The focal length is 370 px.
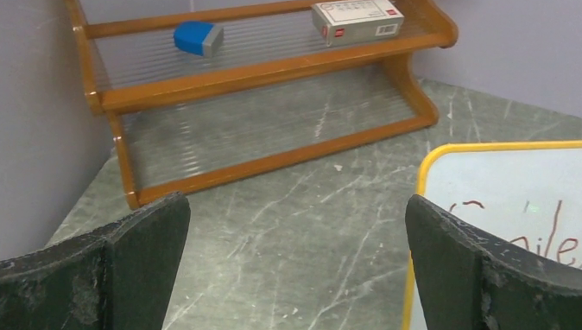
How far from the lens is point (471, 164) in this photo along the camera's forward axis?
287 mm

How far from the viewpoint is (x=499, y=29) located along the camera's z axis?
61.5 cm

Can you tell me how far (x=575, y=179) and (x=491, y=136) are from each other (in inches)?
14.06

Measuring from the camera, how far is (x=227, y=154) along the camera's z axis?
0.565 metres

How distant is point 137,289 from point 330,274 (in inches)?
15.38

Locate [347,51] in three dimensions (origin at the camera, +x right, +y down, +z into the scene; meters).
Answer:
(0.075, -0.150, 0.484)

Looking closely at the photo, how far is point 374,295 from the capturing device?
0.458 meters

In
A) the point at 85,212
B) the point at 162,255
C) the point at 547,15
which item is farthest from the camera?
the point at 547,15

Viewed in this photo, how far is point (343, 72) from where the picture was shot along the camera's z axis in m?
0.704

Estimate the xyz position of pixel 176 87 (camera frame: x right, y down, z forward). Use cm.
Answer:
(-12.7, -8.6, 42.1)

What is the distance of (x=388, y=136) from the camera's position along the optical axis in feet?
1.976

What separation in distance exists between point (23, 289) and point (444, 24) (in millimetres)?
588

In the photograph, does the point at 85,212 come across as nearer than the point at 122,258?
No

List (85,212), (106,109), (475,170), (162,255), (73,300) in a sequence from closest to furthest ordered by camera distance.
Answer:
(73,300), (162,255), (475,170), (106,109), (85,212)

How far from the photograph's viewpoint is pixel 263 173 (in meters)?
0.553

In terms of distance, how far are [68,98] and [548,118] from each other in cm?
79.7

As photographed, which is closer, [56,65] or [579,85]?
[56,65]

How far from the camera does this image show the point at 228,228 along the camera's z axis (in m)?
0.497

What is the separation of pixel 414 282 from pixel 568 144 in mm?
173

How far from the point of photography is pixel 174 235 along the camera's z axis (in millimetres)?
132

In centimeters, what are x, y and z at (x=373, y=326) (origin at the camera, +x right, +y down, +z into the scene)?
(9.8, 19.0, 43.7)

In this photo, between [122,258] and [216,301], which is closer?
[122,258]

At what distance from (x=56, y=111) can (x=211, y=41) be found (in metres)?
0.203
